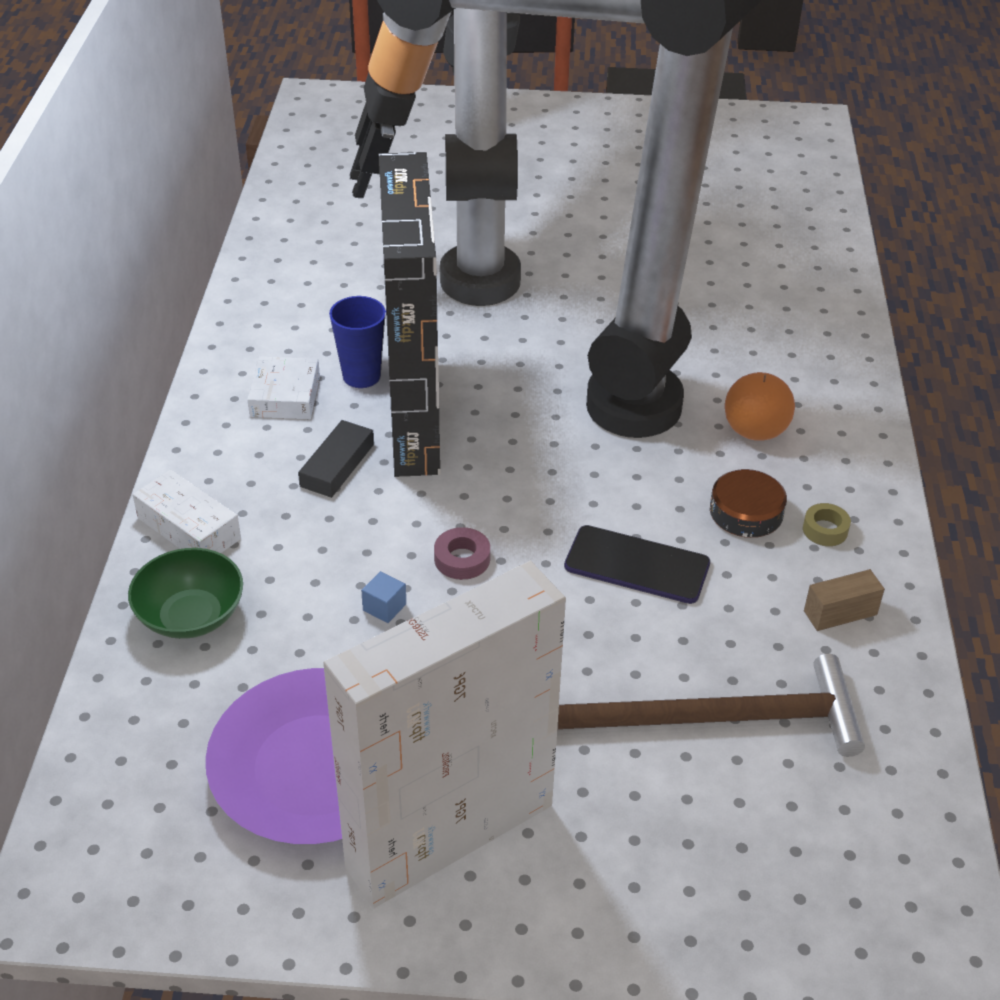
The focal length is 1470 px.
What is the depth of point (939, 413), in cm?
309.8
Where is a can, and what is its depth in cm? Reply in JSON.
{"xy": [748, 503], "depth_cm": 165.7}
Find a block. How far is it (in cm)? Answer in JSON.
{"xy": [336, 458], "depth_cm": 171.7}
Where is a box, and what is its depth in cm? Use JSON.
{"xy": [446, 730], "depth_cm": 121.3}
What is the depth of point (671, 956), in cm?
129.2
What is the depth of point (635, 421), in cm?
176.4
